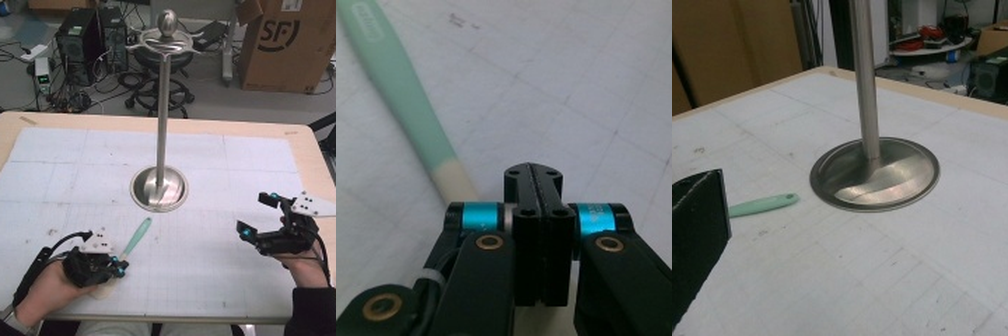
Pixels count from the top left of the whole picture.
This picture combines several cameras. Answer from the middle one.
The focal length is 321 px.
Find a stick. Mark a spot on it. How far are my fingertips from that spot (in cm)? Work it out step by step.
Where the fingertips would meet: pixel (526, 198), depth: about 11.4 cm
Stick: pixel (401, 81), depth: about 12.8 cm
Forward = object depth - fingertip depth = 12.8 - 11.4 = 1.4 cm
Right of the fingertips: about -4.9 cm
Down from the fingertips: about -4.6 cm
Total distance = sqrt(forward^2 + right^2 + down^2) = sqrt(1.4^2 + (-4.9)^2 + (-4.6)^2) = 6.9 cm
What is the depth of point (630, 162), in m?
0.127
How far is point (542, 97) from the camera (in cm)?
13.6
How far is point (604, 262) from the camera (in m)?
0.063
